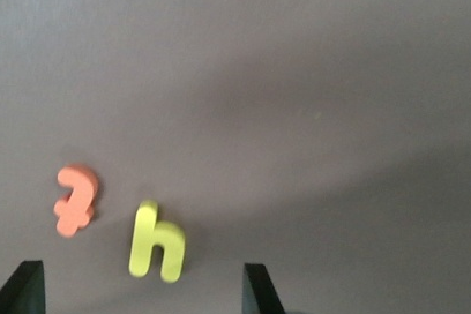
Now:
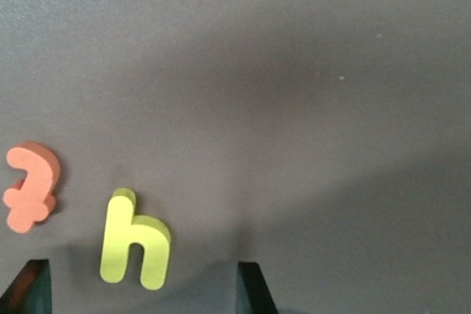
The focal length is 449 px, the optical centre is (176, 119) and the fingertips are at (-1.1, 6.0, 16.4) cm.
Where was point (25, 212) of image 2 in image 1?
[71, 220]
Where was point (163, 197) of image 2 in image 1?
[181, 206]
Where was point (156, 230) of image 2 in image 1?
[174, 234]
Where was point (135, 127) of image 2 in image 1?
[157, 149]
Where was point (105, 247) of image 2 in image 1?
[133, 248]
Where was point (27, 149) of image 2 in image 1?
[73, 170]
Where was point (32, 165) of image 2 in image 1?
[77, 182]
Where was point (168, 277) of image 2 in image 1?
[184, 272]
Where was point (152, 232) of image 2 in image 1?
[171, 236]
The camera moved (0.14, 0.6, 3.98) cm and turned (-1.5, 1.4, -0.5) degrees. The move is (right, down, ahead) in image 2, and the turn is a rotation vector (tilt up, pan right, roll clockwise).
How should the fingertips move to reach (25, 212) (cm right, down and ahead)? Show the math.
In image 1: (71, 220)
Lens distortion: small
Without the rotation = (71, 220) rotated by (1.5, -1.4, 0.5) degrees = (59, 207)
Disparity in x = 59 - 25 = 34 px
Pixels from centre = 59 - 176 = -117 px
Depth = (focal length × move right - pixels from centre × move ahead) / disparity = (449 × 0.14 - (-117) × 3.98) / 34 = (62.86 - (-465.66)) / 34 = 528.52 / 34 = 15.5 cm
Right of the camera = (x - centre x) × depth / focal length = (25 - 176) × 15.5 / 449 = -5.2 cm
Down from the camera = (y - centre y) × depth / focal length = (212 - 119) × 15.5 / 449 = 3.2 cm
From the fingertips = (right, down, depth) - fingertips = (-5.2, 3.2, 15.5) - (-1.1, 6.0, 16.4) = (-4.1, -2.8, -0.9) cm
If I closed now, would that point be between the fingertips? no
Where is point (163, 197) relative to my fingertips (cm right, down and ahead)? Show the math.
In image 1: (181, 206)
Lens distortion: small
Without the rotation = (181, 206) rotated by (1.5, -1.4, 0.5) degrees = (169, 194)
Disparity in x = 169 - 163 = 6 px, too small to triangulate
Depth ≈ 15.7 cm
Right of the camera = (x - centre x) × depth / focal length = (163 - 176) × 15.7 / 449 = -0.5 cm
Down from the camera = (y - centre y) × depth / focal length = (197 - 119) × 15.7 / 449 = 2.7 cm
From the fingertips = (right, down, depth) - fingertips = (-0.5, 2.7, 15.7) - (-1.1, 6.0, 16.4) = (0.6, -3.3, -0.7) cm
If I closed now, would that point be between the fingertips? no
